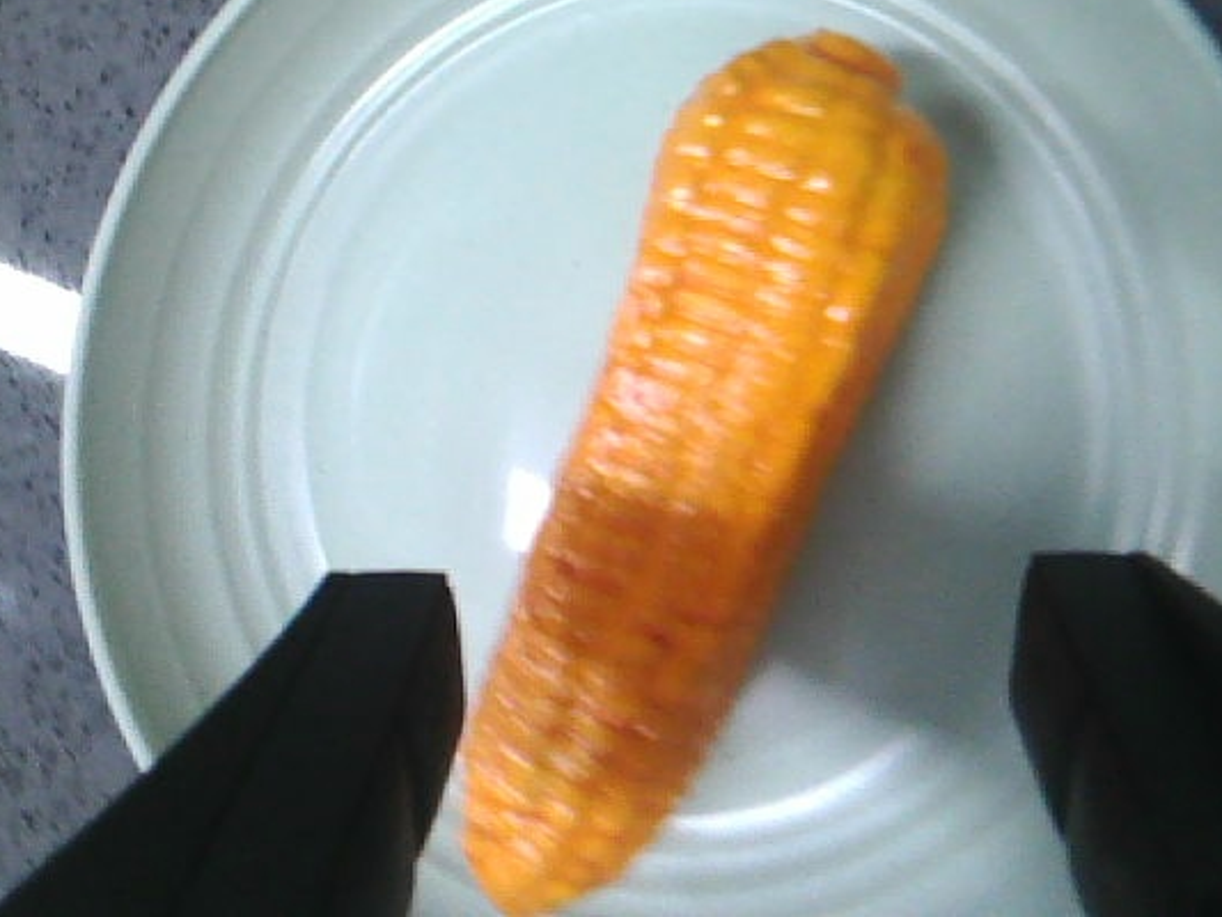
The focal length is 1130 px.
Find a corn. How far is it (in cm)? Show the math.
Location: (796, 207)
Endpoints: (578, 433), (804, 529)
Size in pixels = √((804 − 578)² + (529 − 433)²) = 246 px
Real size ≈ 3.4 cm
Depth = focal length × real size / size in pixels = 1130 × 3.4 / 246 = 15.6 cm
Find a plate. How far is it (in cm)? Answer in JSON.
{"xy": [358, 262], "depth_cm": 20.5}
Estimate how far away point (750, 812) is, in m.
0.182
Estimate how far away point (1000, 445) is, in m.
0.174
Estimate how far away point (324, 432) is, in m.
0.205
